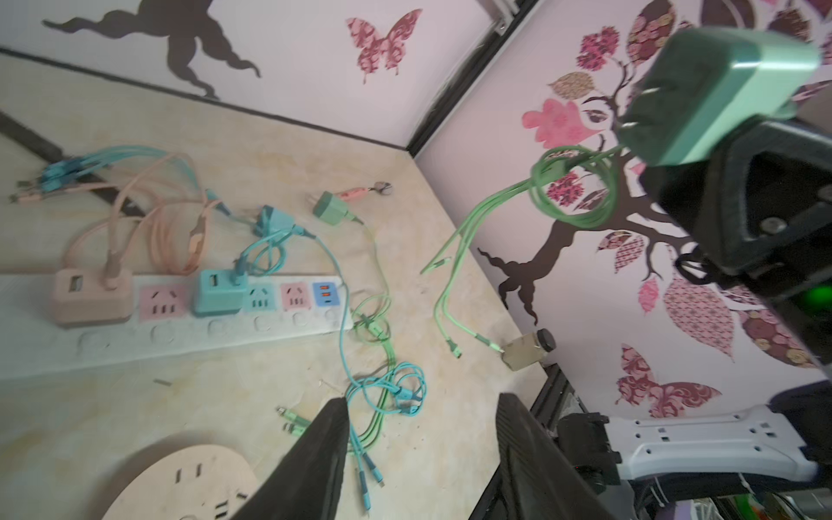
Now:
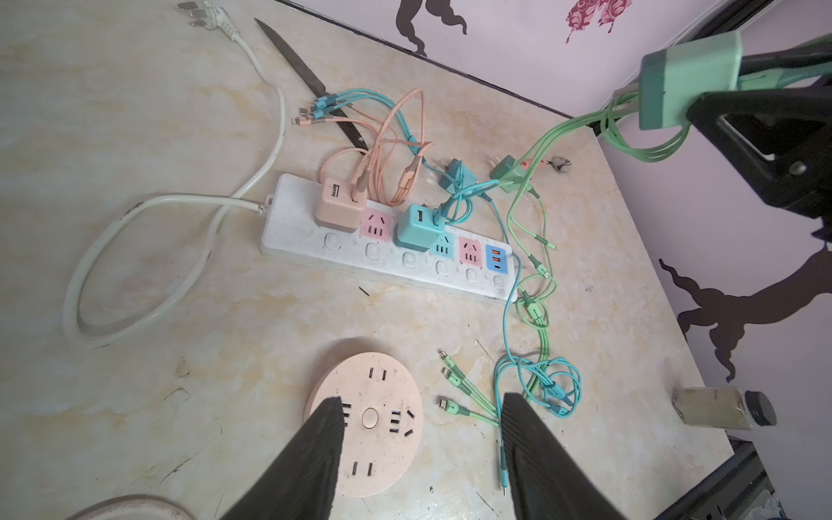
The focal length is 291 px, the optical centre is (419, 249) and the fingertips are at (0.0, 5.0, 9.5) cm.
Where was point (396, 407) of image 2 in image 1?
[221, 498]
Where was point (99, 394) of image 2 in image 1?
out of view
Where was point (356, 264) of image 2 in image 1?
[138, 357]
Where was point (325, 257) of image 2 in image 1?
[84, 364]
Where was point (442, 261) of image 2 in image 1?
[261, 316]
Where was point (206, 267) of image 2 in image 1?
out of view
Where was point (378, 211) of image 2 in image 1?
[165, 285]
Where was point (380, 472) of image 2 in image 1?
out of view
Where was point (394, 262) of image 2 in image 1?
[196, 337]
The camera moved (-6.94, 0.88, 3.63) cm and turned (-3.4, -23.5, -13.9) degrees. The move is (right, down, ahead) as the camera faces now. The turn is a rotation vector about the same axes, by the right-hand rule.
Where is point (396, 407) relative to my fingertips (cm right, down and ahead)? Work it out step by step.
Match in image 1: (221, 498)
Lens distortion: small
Without the rotation = (221, 498) rotated by (3.4, 23.5, 13.9) degrees = (329, 399)
Parallax in x = 329 - 396 = -67 px
Pixels from centre = 329 - 419 = -90 px
Depth = (focal length × move right - pixels from centre × move ahead) / parallax = (291 × (-6.94) - (-90) × 3.63) / (-67) = (-2019.54 - (-326.7)) / (-67) = -1692.84 / (-67) = 25.3 cm
Right of the camera ≈ -2.0 cm
Down from the camera ≈ 13.0 cm
From the fingertips = (right, down, depth) - fingertips = (-2.0, 13.0, 25.3) - (0.0, 5.0, 9.5) = (-2.0, 8.0, 15.8) cm
Is that point where the fingertips would close? no
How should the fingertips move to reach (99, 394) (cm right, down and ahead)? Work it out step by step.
Match in image 1: out of view, so can't triangulate
Depth ≈ 20.1 cm
Right of the camera ≈ -22.1 cm
Down from the camera ≈ 9.4 cm
From the fingertips = (right, down, depth) - fingertips = (-22.1, 9.4, 20.1) - (0.0, 5.0, 9.5) = (-22.1, 4.4, 10.6) cm
Is that point where the fingertips would close? no
